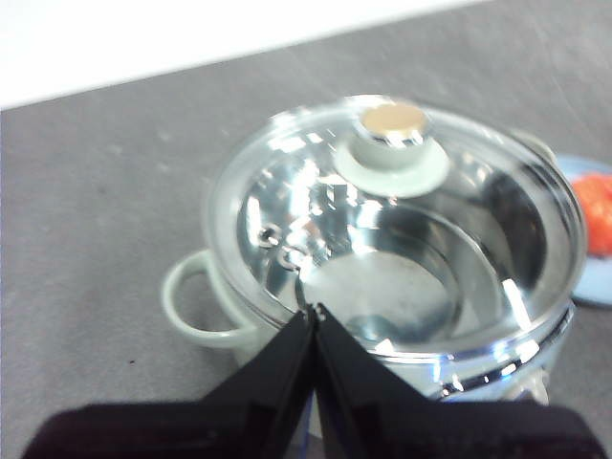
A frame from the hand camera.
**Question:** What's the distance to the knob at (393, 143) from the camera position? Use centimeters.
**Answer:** 23.6 cm

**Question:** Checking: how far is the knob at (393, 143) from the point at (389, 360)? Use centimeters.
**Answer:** 11.3 cm

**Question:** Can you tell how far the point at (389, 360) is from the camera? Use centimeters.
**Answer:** 20.6 cm

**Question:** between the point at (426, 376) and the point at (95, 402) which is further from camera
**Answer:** the point at (95, 402)

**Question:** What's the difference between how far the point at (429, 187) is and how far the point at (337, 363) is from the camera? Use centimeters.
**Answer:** 15.1 cm

